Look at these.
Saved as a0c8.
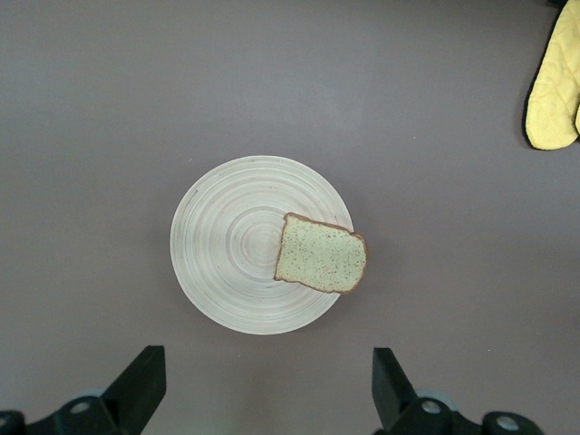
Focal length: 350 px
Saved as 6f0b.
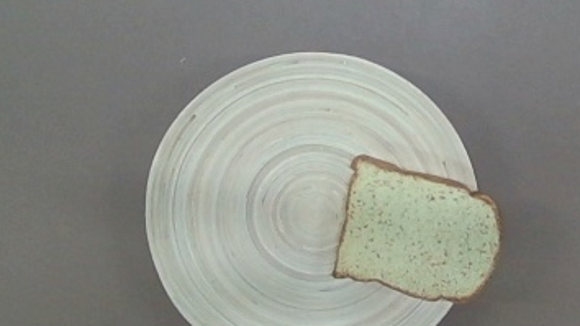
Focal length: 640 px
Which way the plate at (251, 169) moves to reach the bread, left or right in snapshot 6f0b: right.
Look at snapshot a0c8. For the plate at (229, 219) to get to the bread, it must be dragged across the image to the right.
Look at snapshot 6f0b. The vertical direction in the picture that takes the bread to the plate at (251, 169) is up.
